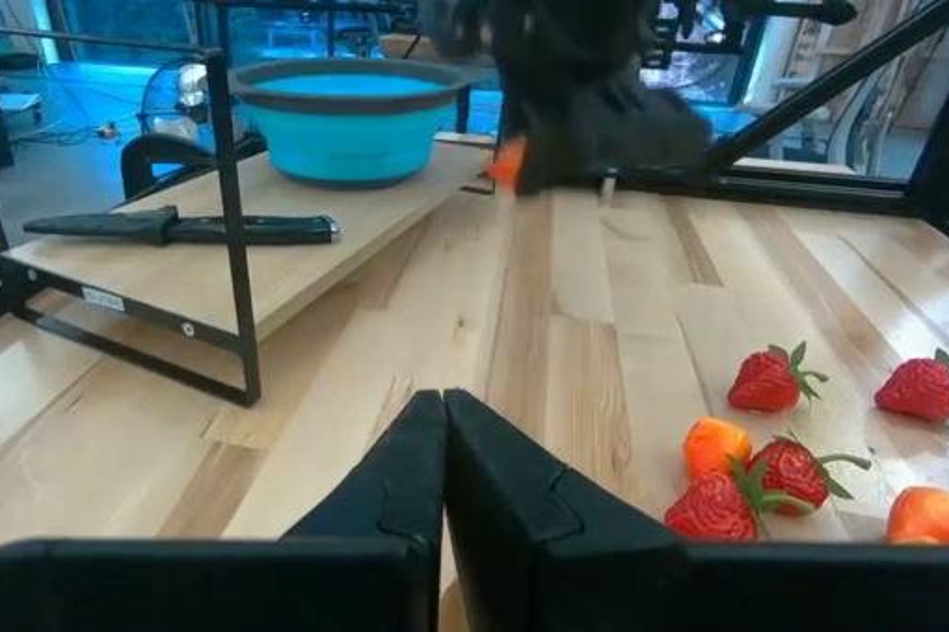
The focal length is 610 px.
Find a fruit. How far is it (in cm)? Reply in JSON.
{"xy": [769, 387], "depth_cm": 32.7}
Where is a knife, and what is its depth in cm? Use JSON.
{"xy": [157, 227], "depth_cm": 39.2}
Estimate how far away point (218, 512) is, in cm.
26.6
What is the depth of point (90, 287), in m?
0.350
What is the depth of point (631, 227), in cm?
56.6
